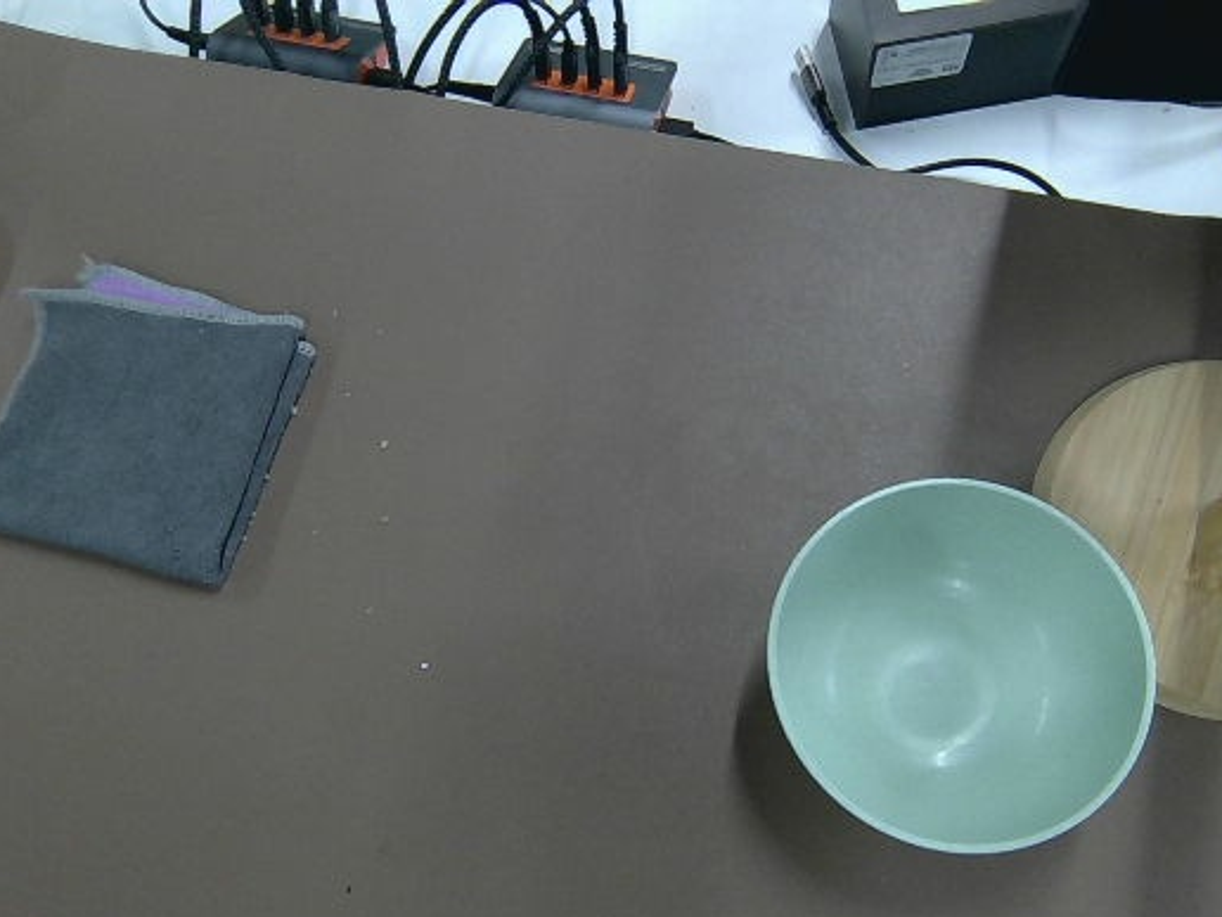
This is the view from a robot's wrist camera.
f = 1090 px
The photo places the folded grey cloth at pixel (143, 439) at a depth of 19.0 inches.
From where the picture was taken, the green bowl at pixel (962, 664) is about 17.0 inches away.
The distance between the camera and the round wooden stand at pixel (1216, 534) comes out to 16.7 inches.
